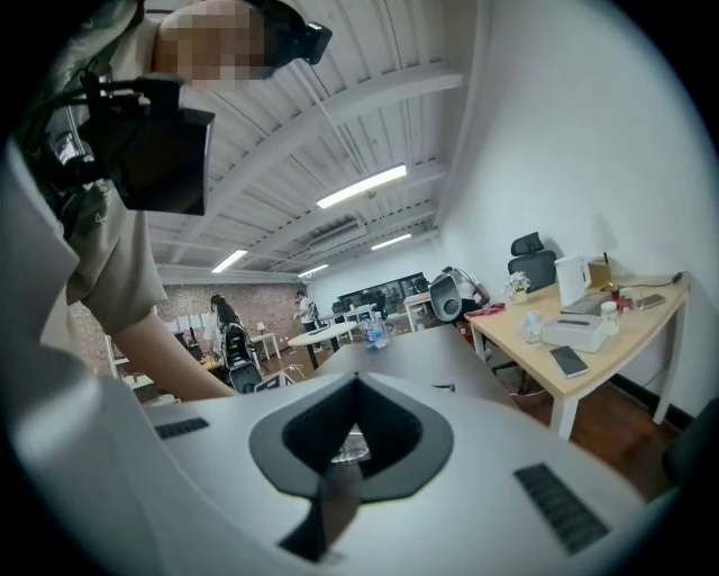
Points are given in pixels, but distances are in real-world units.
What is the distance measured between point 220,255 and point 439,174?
5.07 m

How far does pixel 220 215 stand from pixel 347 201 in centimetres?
226.5

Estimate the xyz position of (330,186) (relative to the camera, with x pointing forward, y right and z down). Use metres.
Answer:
(2.625, -0.505, -1.693)

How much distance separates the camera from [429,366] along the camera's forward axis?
0.61 meters

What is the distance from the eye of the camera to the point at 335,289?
474.9 centimetres

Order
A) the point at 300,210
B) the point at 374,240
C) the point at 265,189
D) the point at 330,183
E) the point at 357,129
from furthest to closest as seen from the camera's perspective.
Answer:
the point at 374,240, the point at 300,210, the point at 330,183, the point at 265,189, the point at 357,129

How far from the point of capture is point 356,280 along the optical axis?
15.389 feet

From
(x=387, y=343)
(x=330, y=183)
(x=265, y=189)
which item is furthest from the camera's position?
(x=330, y=183)

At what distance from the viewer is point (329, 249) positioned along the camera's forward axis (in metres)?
4.56

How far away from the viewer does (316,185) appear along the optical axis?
2490 mm

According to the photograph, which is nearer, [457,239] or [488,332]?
[488,332]

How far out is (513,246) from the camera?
1.29m

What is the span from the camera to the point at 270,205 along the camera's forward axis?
102.91 inches

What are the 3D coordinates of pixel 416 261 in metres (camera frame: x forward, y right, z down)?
(4.522, 1.523, -0.675)

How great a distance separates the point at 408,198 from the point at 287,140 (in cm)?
317.4

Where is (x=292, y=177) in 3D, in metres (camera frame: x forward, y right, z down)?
(2.158, -0.998, -1.599)

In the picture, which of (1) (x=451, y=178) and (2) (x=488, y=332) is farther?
(1) (x=451, y=178)

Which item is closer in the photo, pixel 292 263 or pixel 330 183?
pixel 330 183

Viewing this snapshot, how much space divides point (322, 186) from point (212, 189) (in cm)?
167.6

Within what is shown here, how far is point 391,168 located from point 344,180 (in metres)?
1.10

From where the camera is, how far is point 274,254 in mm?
4271

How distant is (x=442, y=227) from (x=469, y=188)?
7.157ft

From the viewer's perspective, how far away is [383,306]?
4532mm
